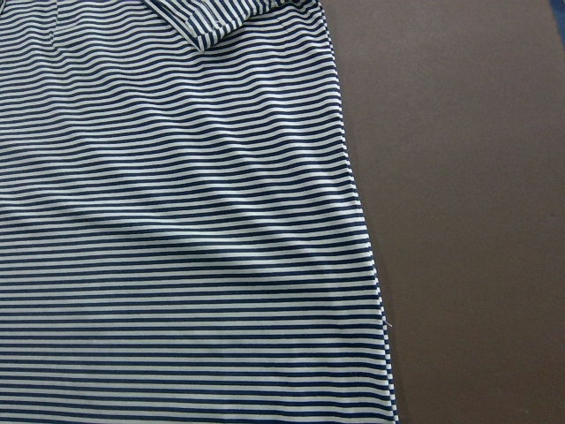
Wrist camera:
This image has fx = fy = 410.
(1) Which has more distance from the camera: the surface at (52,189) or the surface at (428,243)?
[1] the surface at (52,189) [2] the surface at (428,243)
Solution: 1
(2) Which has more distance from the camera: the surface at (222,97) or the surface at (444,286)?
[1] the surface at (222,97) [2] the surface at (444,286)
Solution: 1
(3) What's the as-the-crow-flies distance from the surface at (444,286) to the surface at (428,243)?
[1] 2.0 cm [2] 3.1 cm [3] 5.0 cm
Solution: 2
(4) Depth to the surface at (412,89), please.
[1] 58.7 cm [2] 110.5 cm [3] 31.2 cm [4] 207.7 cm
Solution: 3
